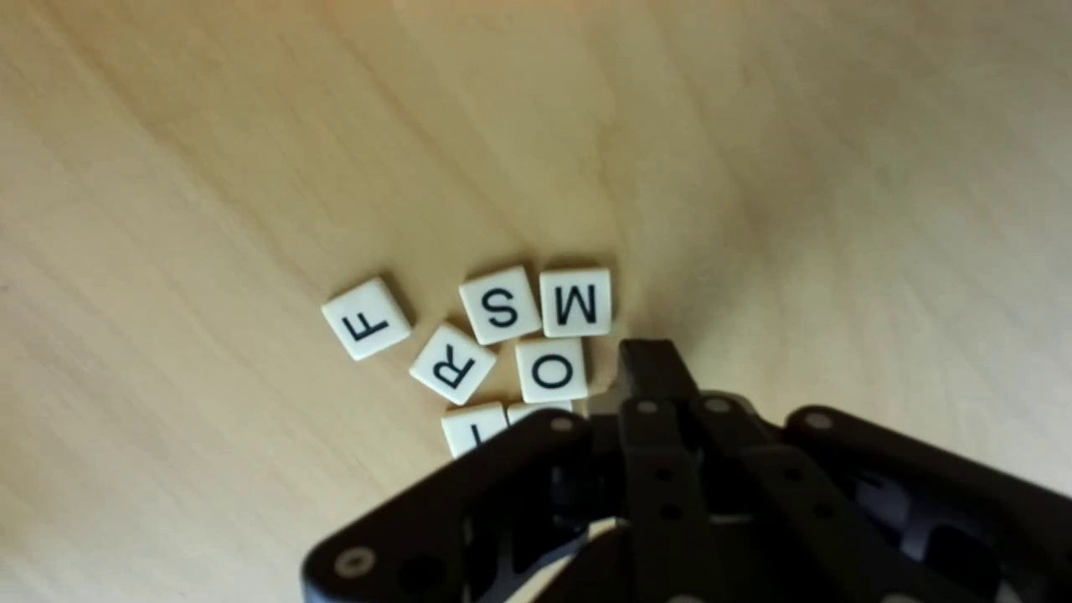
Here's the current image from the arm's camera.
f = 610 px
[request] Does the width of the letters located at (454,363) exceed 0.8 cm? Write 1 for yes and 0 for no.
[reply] 1
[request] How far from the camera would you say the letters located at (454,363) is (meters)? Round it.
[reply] Depth: 0.17 m.
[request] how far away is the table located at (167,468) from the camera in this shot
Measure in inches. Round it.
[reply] Roughly 8 in from the viewpoint.
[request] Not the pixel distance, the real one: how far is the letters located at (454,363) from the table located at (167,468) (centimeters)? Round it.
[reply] roughly 10 cm
